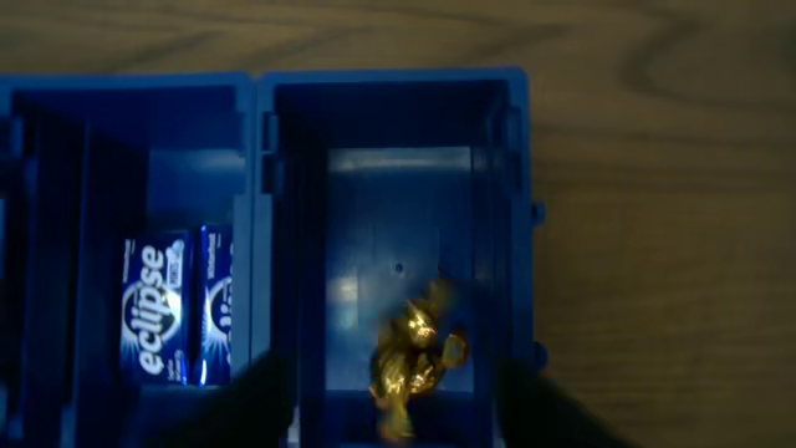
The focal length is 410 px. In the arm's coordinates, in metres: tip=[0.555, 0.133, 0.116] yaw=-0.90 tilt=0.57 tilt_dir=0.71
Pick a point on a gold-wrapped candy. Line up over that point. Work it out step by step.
Gold-wrapped candy: at (413, 360)
Spot straight below the gripper: (402, 302)
Error right in the picture ≈ 0.006 m
Error up in the picture ≈ -0.025 m
Picture right, in the arm's axes = (cos(yaw), sin(yaw)) = (cos(-0.90), sin(-0.90)) = (0.622, -0.783)
Picture up, in the arm's axes = (-sin(yaw), cos(yaw)) = (0.783, 0.622)
Move = error right × picture right + error up × picture up = 0.006 × (0.622, -0.783) + (-0.025) × (0.783, 0.622) = (-0.016, -0.020) m
Goal = tip + move = (0.555, 0.133) + (-0.016, -0.020) = (0.539, 0.113) m
Distance to move = √((-0.016)² + (-0.020)²) = 0.026 m
Already lined up (within 0.02 m)? 0.026 ≥ 0.02, so no
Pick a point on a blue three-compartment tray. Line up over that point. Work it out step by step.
Blue three-compartment tray: at (361, 166)
Spot straight below the gripper: (402, 302)
Error right in the picture ≈ -0.026 m
Error up in the picture ≈ 0.074 m
Picture right, in the arm's axes = (cos(yaw), sin(yaw)) = (cos(-0.90), sin(-0.90)) = (0.622, -0.783)
Picture up, in the arm's axes = (-sin(yaw), cos(yaw)) = (0.783, 0.622)
Move = error right × picture right + error up × picture up = -0.026 × (0.622, -0.783) + 0.074 × (0.783, 0.622) = (0.042, 0.066) m
Goal = tip + move = (0.555, 0.133) + (0.042, 0.066) = (0.597, 0.199) m
Distance to move = √(0.042² + 0.066²) = 0.078 m
Already lined up (within 0.02 m)? 0.078 ≥ 0.02, so no
